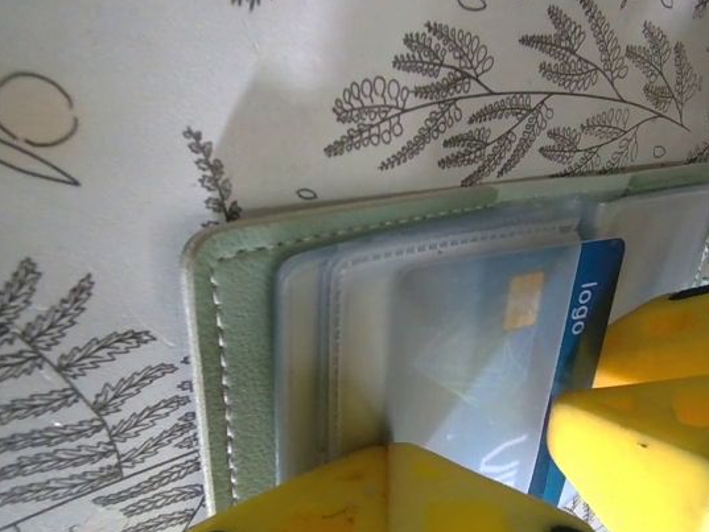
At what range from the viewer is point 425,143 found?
84mm

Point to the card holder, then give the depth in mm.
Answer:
(222, 363), 75 mm

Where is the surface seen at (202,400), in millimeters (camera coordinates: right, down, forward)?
(-22, 20, 76)

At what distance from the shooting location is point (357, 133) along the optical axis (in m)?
0.076

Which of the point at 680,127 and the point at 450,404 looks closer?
the point at 450,404

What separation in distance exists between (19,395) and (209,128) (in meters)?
0.039

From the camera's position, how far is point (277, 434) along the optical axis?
0.083 meters

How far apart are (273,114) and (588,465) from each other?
0.086 m

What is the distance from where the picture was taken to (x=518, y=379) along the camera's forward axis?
0.349ft

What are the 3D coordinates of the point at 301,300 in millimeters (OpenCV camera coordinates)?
(-8, 5, 75)

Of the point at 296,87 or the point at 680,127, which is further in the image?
the point at 680,127

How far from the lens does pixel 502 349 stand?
101 mm

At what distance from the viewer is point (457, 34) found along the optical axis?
0.263 feet

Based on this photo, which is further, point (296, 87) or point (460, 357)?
point (460, 357)

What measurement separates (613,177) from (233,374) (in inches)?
3.66

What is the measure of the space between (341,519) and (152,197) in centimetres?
4.8

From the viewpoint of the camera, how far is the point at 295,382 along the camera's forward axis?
0.262ft

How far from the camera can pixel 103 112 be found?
0.058m
